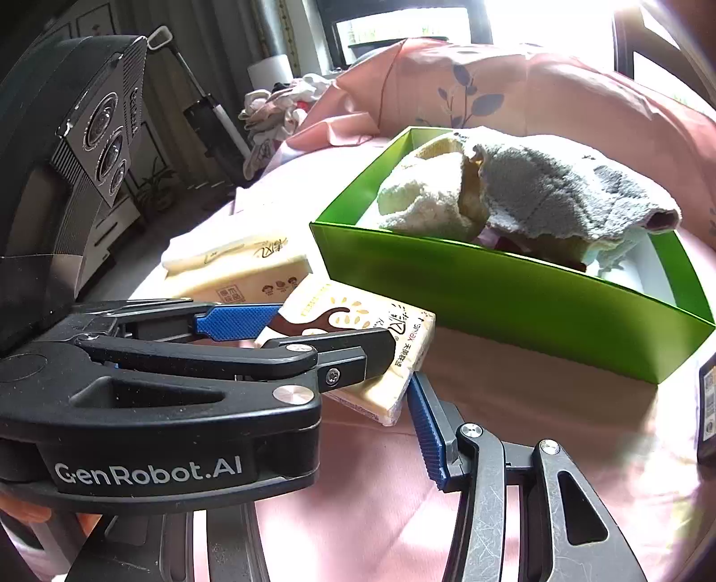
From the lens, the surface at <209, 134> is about 901 mm away.
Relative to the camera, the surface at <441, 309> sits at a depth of 161 mm.
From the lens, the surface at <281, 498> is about 119 mm away.
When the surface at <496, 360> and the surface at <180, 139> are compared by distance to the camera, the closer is the surface at <496, 360>.
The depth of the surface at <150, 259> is 1245 mm.
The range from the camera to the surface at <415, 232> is 130 mm.
